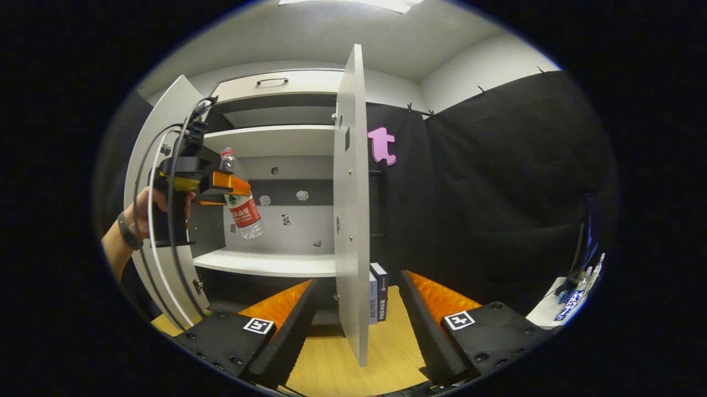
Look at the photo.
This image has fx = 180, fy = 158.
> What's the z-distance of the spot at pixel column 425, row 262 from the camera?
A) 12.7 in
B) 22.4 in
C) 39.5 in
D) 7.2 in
C)
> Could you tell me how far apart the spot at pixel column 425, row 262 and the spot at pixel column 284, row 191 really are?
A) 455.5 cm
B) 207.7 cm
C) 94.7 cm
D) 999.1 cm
C)
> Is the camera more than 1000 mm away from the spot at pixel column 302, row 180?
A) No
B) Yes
A)
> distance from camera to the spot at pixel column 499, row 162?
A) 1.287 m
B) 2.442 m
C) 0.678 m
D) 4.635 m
C)
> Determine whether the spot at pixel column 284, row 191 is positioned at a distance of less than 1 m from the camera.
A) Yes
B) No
A)
